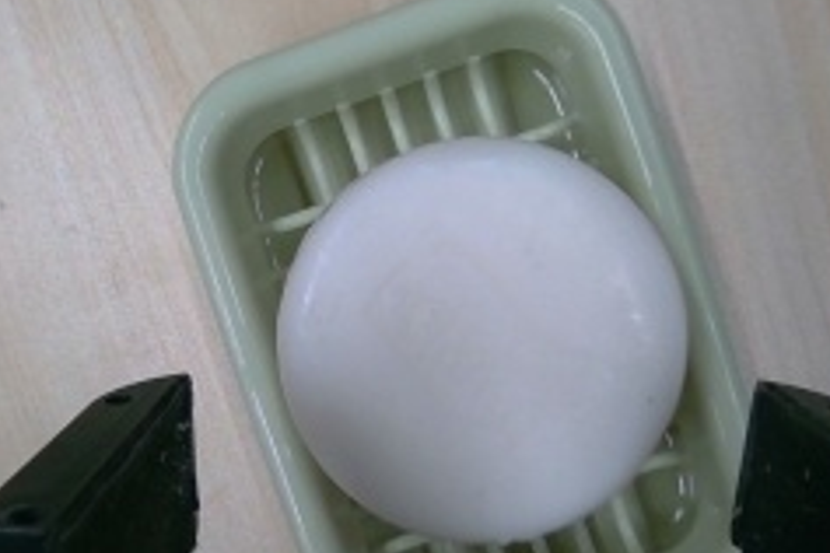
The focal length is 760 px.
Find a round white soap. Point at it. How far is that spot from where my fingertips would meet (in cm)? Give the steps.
Where the fingertips would meet: pixel (451, 407), depth ≈ 11.2 cm
Round white soap: pixel (485, 362), depth ≈ 11.3 cm
Forward = object depth − fingertip depth = 11.3 − 11.2 = 0.1 cm
Right of the fingertips ≈ 0.5 cm
Down from the fingertips ≈ -0.7 cm
Distance = √(forward² + right² + down²) = √(0.1² + 0.5² + (-0.7)²) = 0.9 cm
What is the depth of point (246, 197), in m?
0.14
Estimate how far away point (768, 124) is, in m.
0.16
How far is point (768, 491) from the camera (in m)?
0.09
